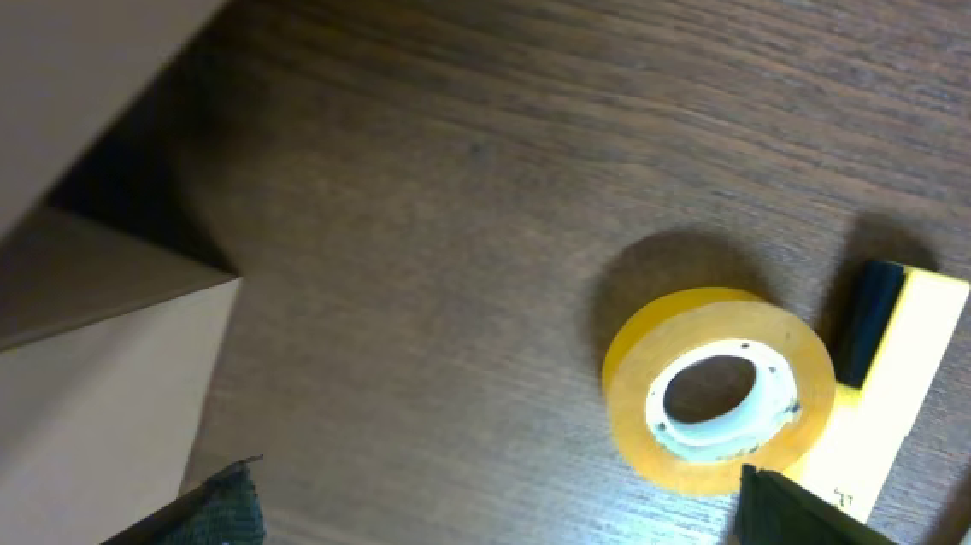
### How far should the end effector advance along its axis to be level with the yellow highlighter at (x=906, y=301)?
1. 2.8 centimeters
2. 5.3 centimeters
2. 5.3 centimeters

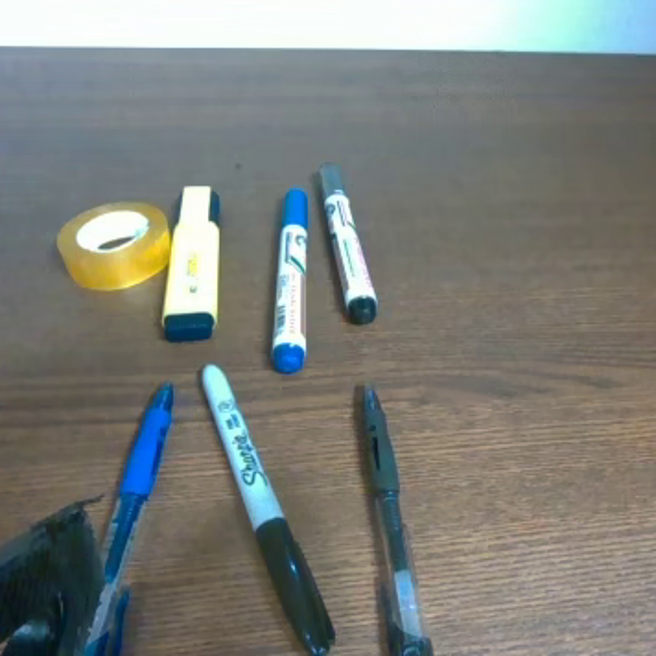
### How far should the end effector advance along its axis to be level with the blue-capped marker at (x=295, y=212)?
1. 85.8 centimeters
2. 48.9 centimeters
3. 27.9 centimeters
3. 27.9 centimeters

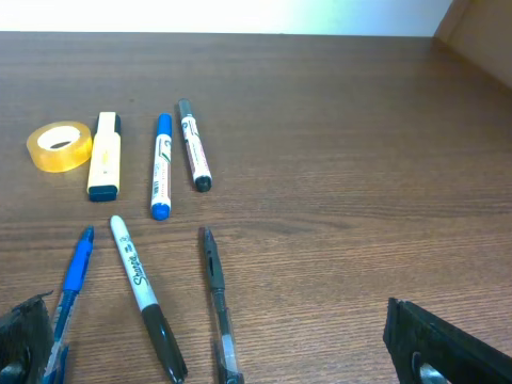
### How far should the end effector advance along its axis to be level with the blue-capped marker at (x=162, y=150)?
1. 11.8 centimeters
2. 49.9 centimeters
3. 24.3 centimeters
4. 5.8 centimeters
3. 24.3 centimeters

